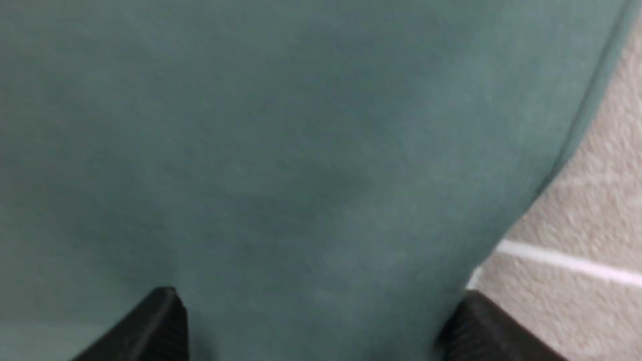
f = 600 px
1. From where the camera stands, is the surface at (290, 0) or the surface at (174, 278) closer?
the surface at (290, 0)
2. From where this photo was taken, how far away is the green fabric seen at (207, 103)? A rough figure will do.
108 millimeters
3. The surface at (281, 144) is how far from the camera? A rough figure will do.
110 millimeters
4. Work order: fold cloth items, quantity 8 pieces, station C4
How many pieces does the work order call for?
8 pieces
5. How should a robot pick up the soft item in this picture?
Pinch a fold gently, then lift slowly
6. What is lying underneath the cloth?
A speckled beige surface with a white line
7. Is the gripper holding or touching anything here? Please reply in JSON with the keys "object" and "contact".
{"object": "dark green cloth", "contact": "appears to be touching"}
